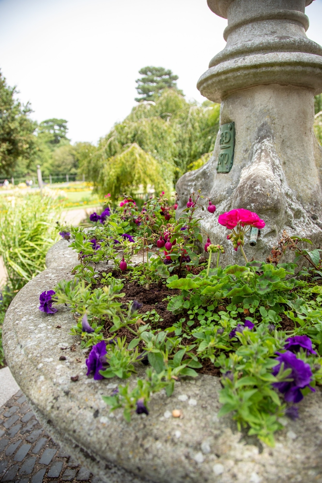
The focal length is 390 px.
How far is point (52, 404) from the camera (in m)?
0.577
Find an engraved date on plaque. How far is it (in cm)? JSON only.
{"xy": [226, 147], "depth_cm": 109.9}
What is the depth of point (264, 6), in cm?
101.3
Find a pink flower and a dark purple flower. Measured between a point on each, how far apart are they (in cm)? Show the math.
Pink flower: pixel (240, 219), depth ≈ 71.2 cm
Dark purple flower: pixel (295, 374), depth ≈ 53.4 cm
Difference in the image plane ≈ 22.8 cm
Depth difference = 71.2 − 53.4 = 17.8 cm
Total distance = √(difference in the image plane² + depth difference²) = √(22.8² + 17.8²) = 28.9 cm
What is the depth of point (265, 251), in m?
0.879
